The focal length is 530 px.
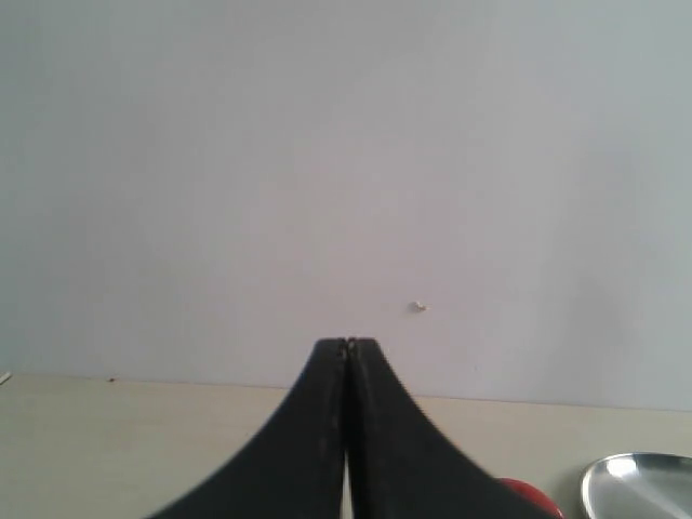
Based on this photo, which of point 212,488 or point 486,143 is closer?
point 212,488

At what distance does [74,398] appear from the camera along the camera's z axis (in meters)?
0.672

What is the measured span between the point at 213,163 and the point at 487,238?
1.169 feet

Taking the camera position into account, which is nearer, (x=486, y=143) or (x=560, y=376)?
(x=486, y=143)

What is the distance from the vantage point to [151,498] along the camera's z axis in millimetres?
496

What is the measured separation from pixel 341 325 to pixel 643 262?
1.313 ft

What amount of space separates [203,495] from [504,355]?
71.6 cm

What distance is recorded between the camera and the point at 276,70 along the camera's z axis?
2.046ft

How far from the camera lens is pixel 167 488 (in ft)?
1.688

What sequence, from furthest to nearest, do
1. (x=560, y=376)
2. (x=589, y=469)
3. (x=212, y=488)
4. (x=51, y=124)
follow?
(x=560, y=376) > (x=51, y=124) > (x=589, y=469) > (x=212, y=488)

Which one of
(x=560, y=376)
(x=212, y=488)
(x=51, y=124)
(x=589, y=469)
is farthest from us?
(x=560, y=376)

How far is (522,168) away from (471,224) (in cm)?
9.2

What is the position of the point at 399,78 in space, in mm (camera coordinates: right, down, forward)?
(65, -185, 627)

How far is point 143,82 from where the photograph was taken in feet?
2.060

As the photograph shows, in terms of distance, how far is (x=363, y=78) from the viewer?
0.627 m

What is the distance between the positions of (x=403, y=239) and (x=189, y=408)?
34.2cm

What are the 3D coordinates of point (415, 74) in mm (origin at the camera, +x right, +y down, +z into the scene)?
(84, -189, 625)

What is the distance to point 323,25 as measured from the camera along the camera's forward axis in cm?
61.0

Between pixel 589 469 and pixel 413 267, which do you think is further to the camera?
pixel 413 267

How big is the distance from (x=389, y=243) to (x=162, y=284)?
0.300 m

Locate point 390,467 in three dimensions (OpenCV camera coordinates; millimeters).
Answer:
(6, 30, 68)

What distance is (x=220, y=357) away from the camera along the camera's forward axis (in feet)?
2.370

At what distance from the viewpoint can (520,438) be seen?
0.651 metres
